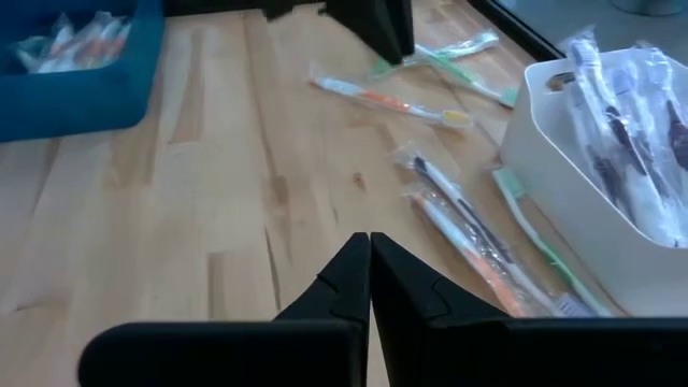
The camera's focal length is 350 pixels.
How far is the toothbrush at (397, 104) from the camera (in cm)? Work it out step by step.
True span ≈ 17.7 cm
Edge pixels: (312, 82), (471, 124)
Span in pixels = sqrt((471 - 312)^2 + (124 - 82)^2) = 164 px
Depth = focal length * true span / span in pixels = 350 * 17.7 / 164 = 37.8 cm
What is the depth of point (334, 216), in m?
0.28
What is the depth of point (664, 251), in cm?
19.0
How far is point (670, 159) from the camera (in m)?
0.23
